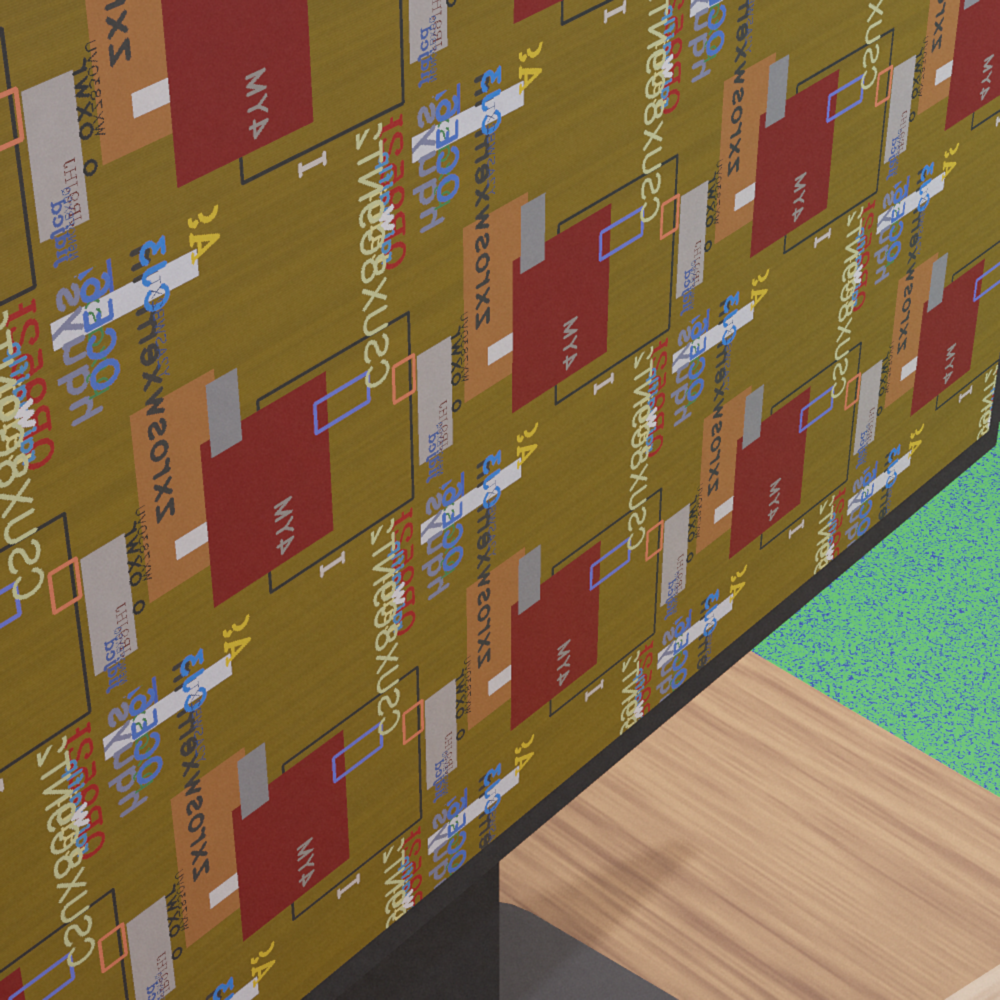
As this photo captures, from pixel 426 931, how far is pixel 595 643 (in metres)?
0.096

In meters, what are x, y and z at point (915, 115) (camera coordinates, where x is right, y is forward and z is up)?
(0.123, 0.695, 0.114)

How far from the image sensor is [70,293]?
0.446 metres

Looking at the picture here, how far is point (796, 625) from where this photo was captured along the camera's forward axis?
2043 millimetres

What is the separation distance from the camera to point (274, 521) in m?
0.523

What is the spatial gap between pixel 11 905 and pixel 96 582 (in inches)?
2.95

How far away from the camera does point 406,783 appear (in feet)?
1.999

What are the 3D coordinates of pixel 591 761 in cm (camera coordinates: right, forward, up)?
(2.7, 68.7, -7.7)

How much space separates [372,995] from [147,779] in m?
0.163

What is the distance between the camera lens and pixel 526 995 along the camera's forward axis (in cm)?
79.9

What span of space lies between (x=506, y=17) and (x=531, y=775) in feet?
0.762

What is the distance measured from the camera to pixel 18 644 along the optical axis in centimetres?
47.2

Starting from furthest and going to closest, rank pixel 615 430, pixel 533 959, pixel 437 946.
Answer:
1. pixel 533 959
2. pixel 437 946
3. pixel 615 430

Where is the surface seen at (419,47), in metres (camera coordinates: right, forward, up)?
(-0.017, 0.501, 0.097)

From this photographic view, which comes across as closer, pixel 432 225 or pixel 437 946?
pixel 432 225

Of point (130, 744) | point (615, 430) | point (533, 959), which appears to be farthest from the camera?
point (533, 959)

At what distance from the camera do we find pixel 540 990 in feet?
2.626

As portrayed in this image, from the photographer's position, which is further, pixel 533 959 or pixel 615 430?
pixel 533 959

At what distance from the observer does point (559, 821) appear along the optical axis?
0.885 meters

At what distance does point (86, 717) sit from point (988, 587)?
1675mm

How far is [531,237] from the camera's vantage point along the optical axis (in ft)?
1.839

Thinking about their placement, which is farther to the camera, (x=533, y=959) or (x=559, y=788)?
(x=533, y=959)
